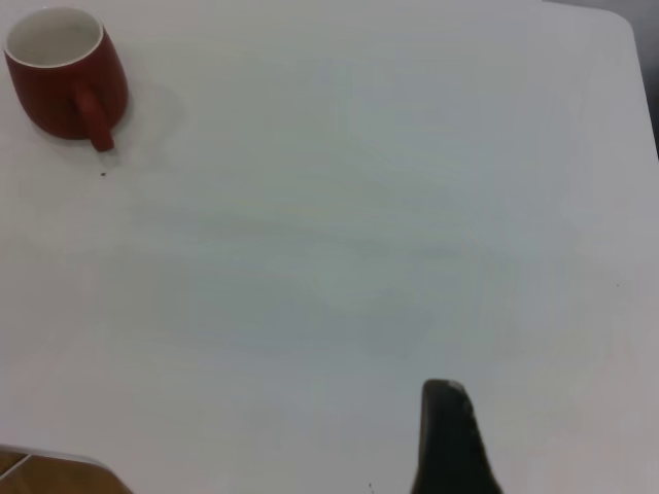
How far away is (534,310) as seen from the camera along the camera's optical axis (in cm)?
51.7

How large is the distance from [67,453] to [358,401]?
0.210 metres

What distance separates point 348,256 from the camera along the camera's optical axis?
535mm

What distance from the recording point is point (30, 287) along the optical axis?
0.507m

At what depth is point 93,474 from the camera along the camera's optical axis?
438mm

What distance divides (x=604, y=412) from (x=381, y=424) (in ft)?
0.557

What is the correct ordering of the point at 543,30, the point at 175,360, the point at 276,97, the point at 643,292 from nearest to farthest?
the point at 175,360
the point at 643,292
the point at 276,97
the point at 543,30

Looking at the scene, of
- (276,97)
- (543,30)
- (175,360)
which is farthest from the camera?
(543,30)

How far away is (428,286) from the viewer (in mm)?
524

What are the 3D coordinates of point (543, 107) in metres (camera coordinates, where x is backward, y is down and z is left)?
(-0.629, -0.145, -0.218)

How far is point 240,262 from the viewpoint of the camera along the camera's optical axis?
0.527 meters

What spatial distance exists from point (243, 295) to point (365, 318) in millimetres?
101

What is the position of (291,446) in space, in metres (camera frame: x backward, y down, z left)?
(-0.454, 0.140, 0.023)

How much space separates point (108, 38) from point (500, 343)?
0.417 metres

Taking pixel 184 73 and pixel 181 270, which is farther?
pixel 184 73

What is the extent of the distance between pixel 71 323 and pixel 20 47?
23.6 cm

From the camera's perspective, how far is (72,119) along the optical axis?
21.58 inches

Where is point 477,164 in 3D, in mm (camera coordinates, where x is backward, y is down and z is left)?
(-590, -83, -144)

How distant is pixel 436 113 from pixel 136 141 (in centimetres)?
28.9

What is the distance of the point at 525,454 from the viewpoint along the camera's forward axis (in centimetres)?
45.9

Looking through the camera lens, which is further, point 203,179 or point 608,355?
point 203,179

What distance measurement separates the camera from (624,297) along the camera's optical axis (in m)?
0.526
